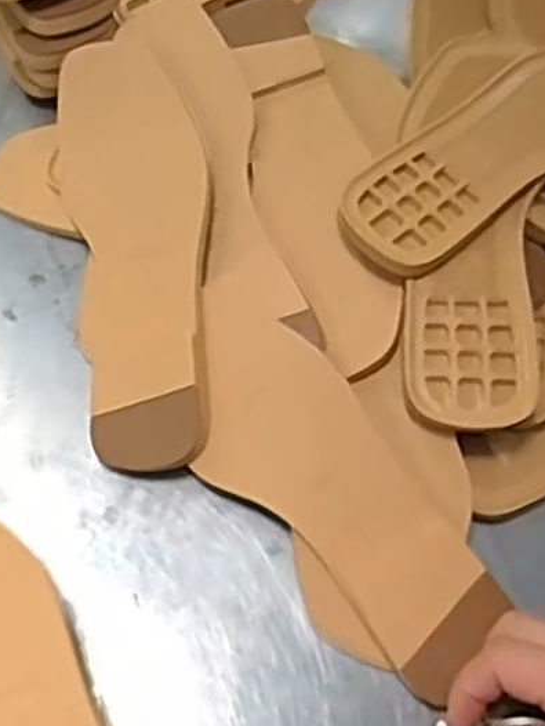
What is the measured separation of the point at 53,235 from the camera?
21.89 inches

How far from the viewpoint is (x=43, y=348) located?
0.53 m

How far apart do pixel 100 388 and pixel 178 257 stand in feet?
0.27

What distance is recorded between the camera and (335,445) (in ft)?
1.61

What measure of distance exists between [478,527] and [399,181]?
18.4 cm

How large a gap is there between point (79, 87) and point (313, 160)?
0.454 ft

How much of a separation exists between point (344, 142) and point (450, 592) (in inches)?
9.60

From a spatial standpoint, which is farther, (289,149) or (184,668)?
(289,149)

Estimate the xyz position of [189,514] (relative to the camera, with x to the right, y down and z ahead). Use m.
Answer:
(-0.044, 0.077, 0.502)

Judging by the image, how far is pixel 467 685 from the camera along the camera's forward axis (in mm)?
435

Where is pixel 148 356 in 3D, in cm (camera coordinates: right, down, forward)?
(-6.5, -0.3, 50.2)

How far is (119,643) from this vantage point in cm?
47.6

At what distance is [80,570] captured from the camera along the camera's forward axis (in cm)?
48.3

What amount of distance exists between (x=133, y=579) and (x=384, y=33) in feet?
1.16

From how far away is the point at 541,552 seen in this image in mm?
524

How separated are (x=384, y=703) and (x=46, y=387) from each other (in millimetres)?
231

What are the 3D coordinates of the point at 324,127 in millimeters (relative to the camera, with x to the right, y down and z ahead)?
(28, -133, 549)

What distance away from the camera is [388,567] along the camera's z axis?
48.3cm

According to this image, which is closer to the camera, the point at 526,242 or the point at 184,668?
the point at 184,668

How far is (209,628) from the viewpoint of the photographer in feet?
1.59
